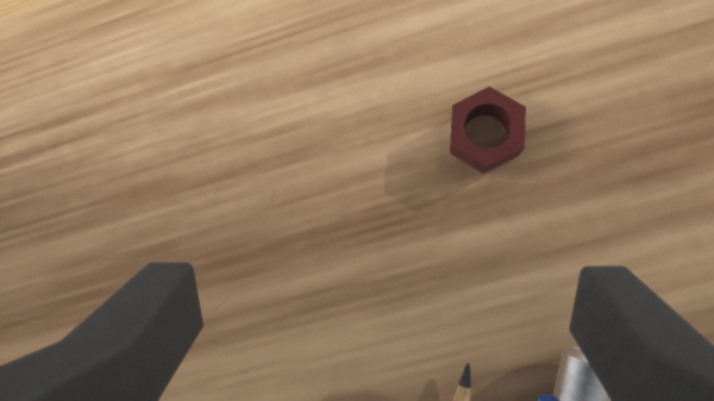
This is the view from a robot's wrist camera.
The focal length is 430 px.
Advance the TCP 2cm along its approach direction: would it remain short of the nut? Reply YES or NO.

YES

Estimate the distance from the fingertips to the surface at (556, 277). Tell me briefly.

approx 5.3cm

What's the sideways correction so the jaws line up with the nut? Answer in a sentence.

My estimate is 2.9cm to the right.

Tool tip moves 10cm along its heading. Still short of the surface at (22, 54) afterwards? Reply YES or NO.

NO

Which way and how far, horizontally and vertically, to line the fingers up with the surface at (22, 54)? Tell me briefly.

13.0cm to the left and 4.3cm up in the gripper's frame.

